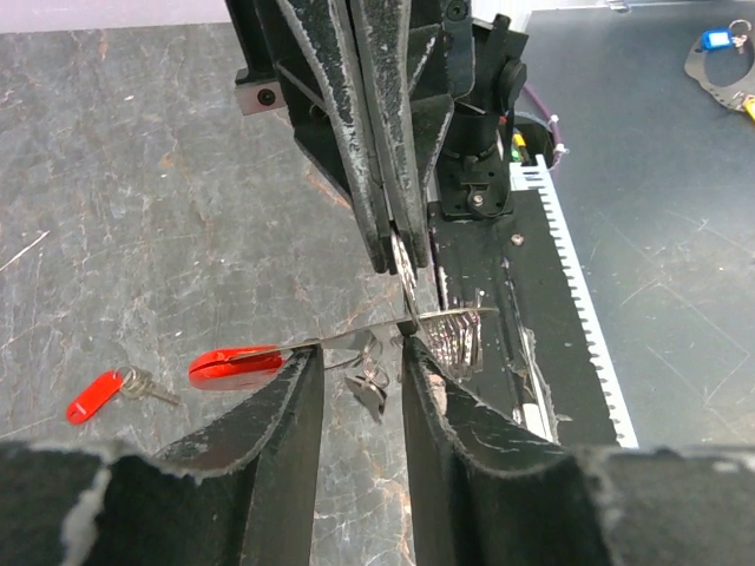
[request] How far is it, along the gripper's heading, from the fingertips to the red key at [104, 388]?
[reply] 113 mm forward.
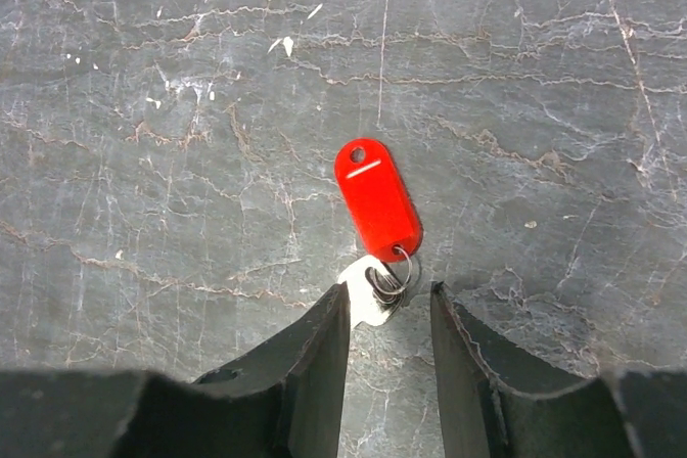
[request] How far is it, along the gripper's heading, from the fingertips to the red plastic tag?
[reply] 42 mm forward.
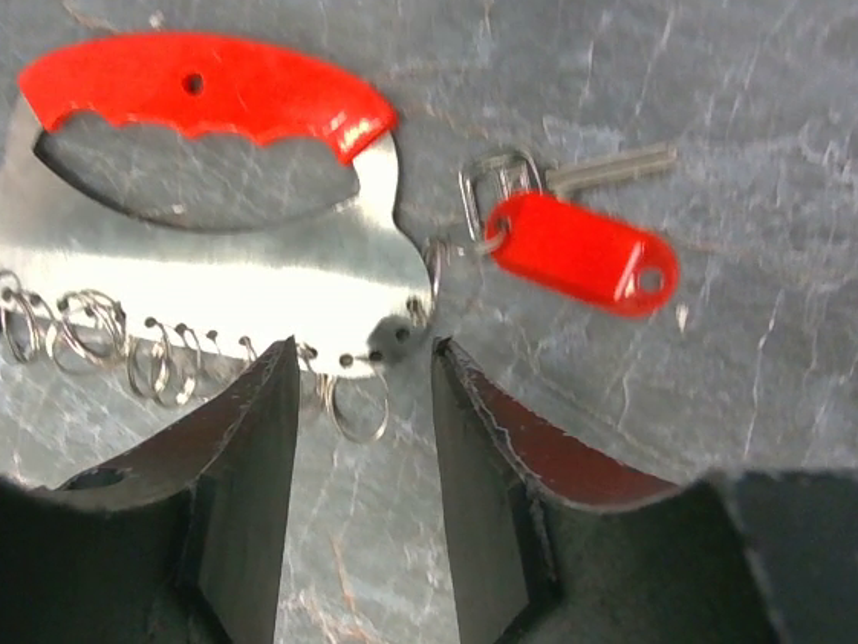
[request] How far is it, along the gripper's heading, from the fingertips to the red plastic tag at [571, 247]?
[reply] 29 mm forward.
